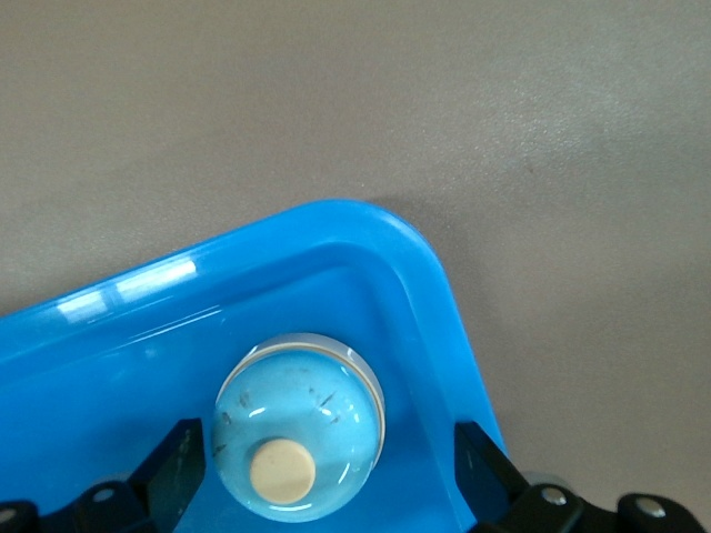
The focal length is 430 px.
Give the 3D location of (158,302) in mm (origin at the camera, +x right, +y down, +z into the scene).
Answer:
(-65, 11, 139)

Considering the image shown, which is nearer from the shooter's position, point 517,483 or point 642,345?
point 517,483

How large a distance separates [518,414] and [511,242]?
0.068 meters

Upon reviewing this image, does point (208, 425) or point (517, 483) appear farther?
point (208, 425)

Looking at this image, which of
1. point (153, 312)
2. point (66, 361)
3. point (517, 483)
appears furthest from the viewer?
point (66, 361)

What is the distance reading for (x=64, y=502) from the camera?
179mm

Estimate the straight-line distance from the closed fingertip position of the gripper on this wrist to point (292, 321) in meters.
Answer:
0.042

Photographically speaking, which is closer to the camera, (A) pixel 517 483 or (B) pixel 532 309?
(A) pixel 517 483

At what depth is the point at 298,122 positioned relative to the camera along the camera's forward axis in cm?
16.2

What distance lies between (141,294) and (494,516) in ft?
0.386

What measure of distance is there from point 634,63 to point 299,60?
12.3cm

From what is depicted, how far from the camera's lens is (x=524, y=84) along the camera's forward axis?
157 mm

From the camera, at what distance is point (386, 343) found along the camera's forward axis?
0.166 metres

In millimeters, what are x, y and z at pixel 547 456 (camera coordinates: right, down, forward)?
(76, 76, 171)

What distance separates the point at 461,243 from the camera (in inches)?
6.46

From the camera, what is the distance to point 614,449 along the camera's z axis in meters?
0.170

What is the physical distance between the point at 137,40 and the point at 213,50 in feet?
0.098

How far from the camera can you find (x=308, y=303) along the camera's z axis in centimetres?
16.6

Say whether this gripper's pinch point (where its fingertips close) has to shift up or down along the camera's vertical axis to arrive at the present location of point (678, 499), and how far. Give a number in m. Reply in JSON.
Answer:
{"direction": "down", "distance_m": 0.033}

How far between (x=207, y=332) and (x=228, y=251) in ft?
0.162

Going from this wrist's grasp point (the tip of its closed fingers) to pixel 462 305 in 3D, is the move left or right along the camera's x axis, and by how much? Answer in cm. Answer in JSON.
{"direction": "right", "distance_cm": 5.1}

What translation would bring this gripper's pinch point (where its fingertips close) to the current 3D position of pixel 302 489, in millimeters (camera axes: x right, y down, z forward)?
(-6, 8, -33)

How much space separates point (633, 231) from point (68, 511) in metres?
0.197

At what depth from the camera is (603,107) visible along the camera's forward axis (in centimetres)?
15.7

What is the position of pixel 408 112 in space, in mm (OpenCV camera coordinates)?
(19, -58, 160)

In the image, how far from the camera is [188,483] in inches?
5.36

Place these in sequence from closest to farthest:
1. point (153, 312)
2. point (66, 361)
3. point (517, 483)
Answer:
point (517, 483) → point (153, 312) → point (66, 361)
